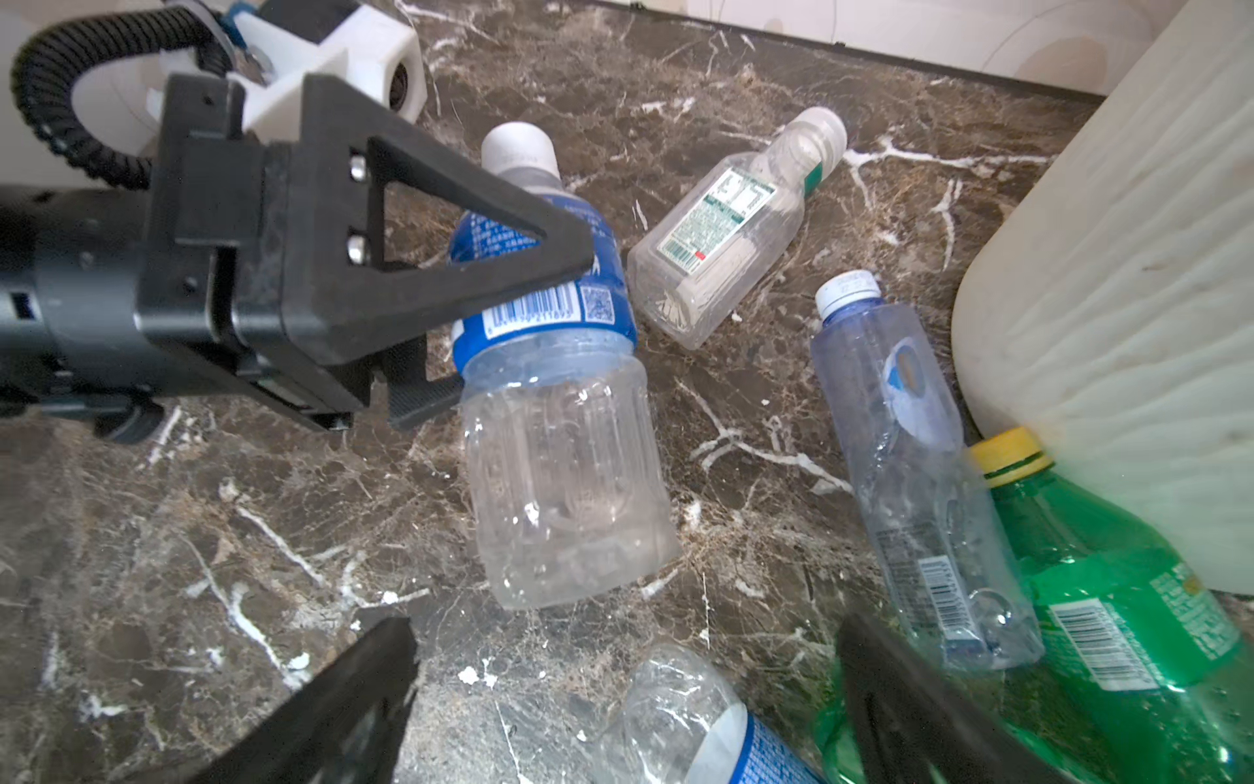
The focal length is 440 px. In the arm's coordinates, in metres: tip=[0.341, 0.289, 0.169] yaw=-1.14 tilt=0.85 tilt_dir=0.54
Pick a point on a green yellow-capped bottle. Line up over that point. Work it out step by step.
Green yellow-capped bottle: pixel (1147, 651)
Going straight down, the gripper lands at: (657, 599)
Offset right in the image ≈ 0.187 m
Offset up in the image ≈ -0.015 m
Image right, in the arm's axes = (cos(yaw), sin(yaw)) = (cos(-1.14), sin(-1.14)) = (0.418, -0.909)
Image up, in the arm's axes = (-sin(yaw), cos(yaw)) = (0.909, 0.418)
Move = offset right * image right + offset up * image up = 0.187 * (0.418, -0.909) + (-0.015) * (0.909, 0.418) = (0.065, -0.176) m
Goal = tip + move = (0.341, 0.289) + (0.065, -0.176) = (0.406, 0.113) m
Distance to move = sqrt(0.065^2 + (-0.176)^2) = 0.188 m
Already lined up (within 0.02 m)? 0.188 >= 0.02, so no
